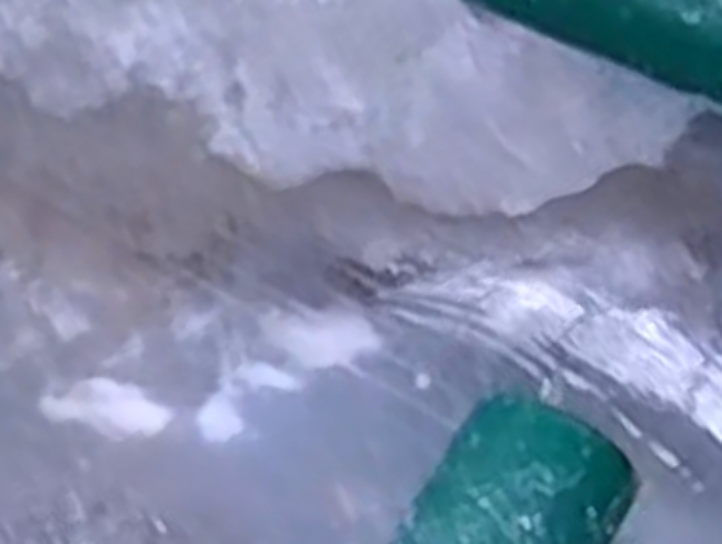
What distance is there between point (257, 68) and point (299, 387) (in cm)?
36.1

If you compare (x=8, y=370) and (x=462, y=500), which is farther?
(x=8, y=370)

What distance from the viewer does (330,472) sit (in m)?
1.327

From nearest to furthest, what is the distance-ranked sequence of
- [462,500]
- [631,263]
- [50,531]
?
1. [462,500]
2. [50,531]
3. [631,263]

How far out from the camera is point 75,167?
1.480 m

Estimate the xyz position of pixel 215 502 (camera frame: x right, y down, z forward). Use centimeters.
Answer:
(-13.0, 20.7, 132.1)

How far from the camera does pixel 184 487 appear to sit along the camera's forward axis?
52.32 inches

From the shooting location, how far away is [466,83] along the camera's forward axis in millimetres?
1513

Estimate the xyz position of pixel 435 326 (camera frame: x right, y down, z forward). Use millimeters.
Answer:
(71, 52, 1417)

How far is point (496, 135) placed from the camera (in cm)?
149.8

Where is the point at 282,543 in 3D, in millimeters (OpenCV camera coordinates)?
(-69, 240, 1305)

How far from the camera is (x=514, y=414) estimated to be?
0.666 m

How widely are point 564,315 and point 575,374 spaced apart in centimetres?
6.3

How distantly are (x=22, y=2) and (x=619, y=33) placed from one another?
90.9 centimetres

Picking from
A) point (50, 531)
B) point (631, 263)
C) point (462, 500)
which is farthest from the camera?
point (631, 263)

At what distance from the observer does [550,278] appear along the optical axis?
145.0 cm

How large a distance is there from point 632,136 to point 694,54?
2.284 ft

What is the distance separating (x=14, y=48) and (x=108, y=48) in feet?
0.314

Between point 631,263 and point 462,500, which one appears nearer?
point 462,500

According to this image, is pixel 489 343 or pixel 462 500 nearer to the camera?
pixel 462 500

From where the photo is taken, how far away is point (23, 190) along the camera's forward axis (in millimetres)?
1462

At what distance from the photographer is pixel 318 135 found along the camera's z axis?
4.931 feet

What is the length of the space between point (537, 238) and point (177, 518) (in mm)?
447
